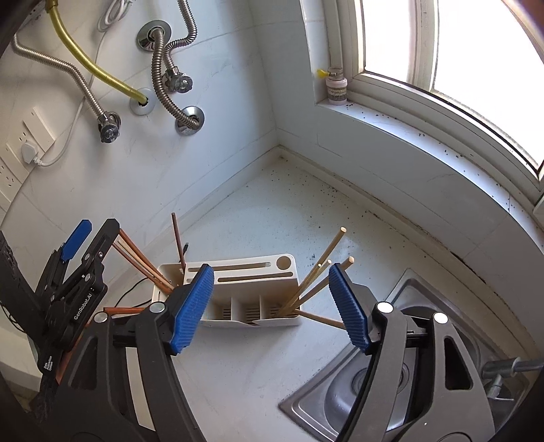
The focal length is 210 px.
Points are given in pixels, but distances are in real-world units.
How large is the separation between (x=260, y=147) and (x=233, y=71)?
23.6 centimetres

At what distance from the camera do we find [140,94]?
0.262 m

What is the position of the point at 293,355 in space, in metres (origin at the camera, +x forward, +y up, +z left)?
(0.319, -0.258, -0.044)

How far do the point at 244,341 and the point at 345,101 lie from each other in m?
0.525

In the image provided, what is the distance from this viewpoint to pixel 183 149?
0.417 m

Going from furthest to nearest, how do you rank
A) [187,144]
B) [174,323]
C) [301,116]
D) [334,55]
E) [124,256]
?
[301,116]
[187,144]
[334,55]
[124,256]
[174,323]

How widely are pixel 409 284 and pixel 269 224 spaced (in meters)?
0.351

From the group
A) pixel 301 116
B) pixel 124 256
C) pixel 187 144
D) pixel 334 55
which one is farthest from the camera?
pixel 301 116

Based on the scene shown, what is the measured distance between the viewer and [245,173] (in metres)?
0.578

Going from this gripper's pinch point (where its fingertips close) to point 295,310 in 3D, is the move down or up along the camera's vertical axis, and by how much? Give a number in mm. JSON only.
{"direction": "down", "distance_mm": 95}

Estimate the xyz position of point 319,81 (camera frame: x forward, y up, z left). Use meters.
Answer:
(0.354, 0.273, -0.101)

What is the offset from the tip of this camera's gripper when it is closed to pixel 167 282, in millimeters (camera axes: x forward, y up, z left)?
(153, -66, 160)

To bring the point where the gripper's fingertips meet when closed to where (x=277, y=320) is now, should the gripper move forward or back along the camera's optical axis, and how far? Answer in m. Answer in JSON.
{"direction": "forward", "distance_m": 0.138}

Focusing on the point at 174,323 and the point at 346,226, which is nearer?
the point at 174,323

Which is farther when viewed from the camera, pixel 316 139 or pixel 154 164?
pixel 316 139

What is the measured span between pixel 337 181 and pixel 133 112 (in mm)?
482

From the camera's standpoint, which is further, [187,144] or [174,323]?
[187,144]

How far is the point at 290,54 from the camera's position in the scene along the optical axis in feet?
1.084

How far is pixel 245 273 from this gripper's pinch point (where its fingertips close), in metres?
0.137

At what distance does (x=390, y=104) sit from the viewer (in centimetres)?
31.4

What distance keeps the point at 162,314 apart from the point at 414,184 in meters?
0.415

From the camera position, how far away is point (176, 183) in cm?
45.3

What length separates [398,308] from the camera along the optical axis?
1.077 ft

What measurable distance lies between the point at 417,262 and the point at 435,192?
0.163m

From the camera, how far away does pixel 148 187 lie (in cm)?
40.5

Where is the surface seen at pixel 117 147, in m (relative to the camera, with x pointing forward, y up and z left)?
(0.306, 0.130, 0.294)

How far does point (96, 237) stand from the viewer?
0.454 feet
